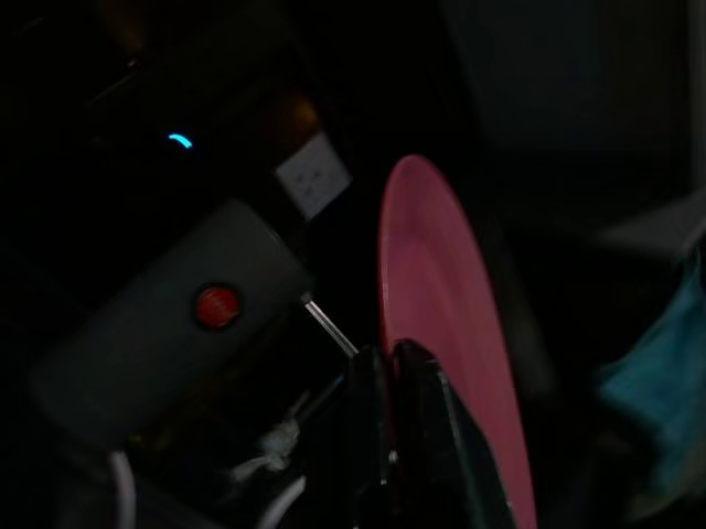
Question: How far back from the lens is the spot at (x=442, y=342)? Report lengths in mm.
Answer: Roughly 209 mm from the viewpoint.

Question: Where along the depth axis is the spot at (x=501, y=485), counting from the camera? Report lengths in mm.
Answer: 71 mm.

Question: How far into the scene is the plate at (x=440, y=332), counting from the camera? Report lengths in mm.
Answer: 210 mm or so.

